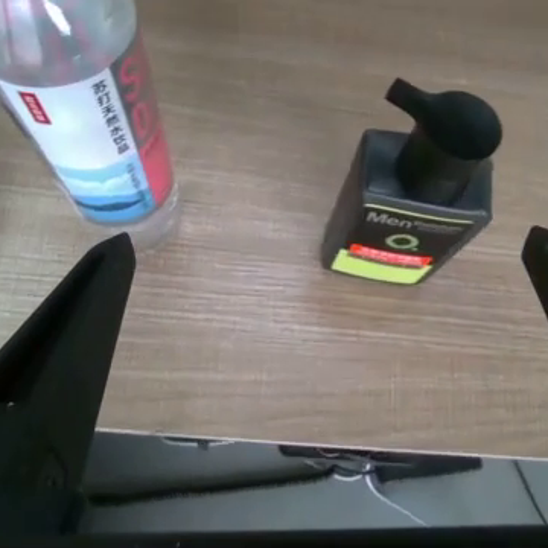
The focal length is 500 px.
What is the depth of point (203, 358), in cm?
28.0
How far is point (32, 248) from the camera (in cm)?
29.3
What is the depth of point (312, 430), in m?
0.273
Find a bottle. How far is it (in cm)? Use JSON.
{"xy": [57, 54], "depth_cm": 15.3}
